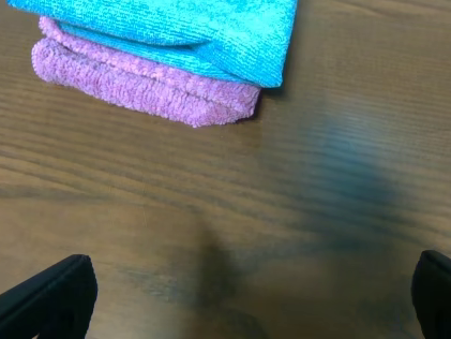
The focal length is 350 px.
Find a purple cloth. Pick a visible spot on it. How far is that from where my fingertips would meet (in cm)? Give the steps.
Where the fingertips would meet: at (244, 270), depth ~ 9.5 cm
Purple cloth: at (139, 85), depth ~ 21.5 cm
Ahead = object depth - fingertip depth = 21.5 - 9.5 = 12.0 cm
Right of the fingertips ~ -6.6 cm
Down from the fingertips ~ -7.2 cm
Total distance = sqrt(ahead**2 + right**2 + down**2) = sqrt(12.0**2 + (-6.6)**2 + (-7.2)**2) = 15.5 cm
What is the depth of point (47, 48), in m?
0.219
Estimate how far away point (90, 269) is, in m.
0.097
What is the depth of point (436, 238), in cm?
18.4
